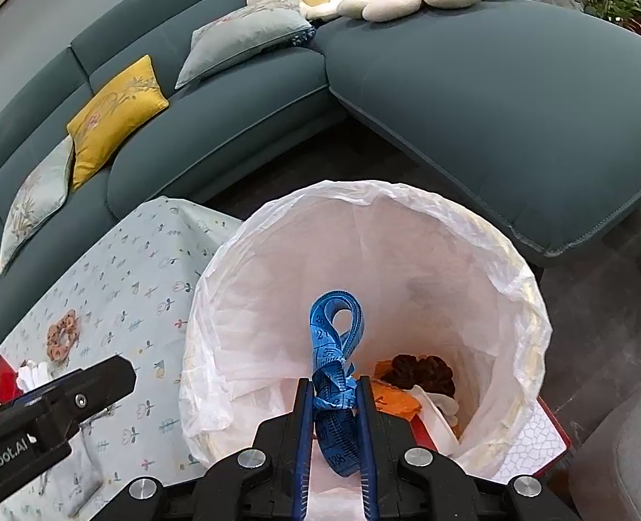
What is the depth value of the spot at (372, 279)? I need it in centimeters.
35.4 centimeters
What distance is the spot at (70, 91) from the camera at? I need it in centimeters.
111.0 centimeters
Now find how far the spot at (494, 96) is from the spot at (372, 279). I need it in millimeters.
339 millimeters
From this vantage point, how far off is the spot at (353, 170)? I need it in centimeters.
110.3 centimeters
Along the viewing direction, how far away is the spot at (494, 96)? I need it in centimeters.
43.5 centimeters
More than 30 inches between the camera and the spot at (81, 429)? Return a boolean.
False
